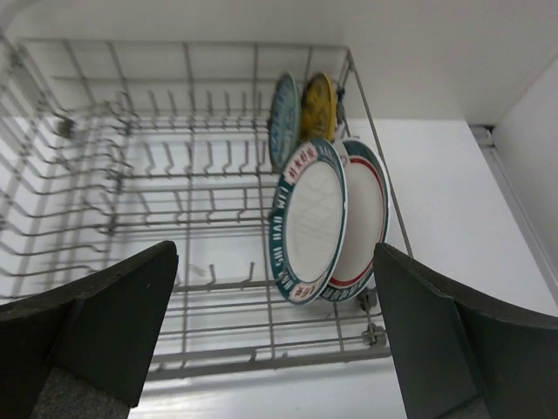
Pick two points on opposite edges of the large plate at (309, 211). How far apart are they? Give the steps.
True size ≈ 19.4 cm
Opposite edges: (304, 303), (311, 139)
Size in pixels = √((311 − 304)² + (303 − 139)²) = 164 px
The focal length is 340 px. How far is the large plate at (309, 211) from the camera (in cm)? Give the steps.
Distance from the camera = focal length × true size ÷ size in pixels = 340 × 19.4 ÷ 164 = 40.2 cm
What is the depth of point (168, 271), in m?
0.140
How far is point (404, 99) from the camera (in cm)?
66.3
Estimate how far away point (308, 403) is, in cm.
42.5
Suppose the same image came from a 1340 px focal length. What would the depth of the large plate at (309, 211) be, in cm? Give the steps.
Distance from the camera = focal length × true size ÷ size in pixels = 1340 × 19.4 ÷ 164 = 158.5 cm
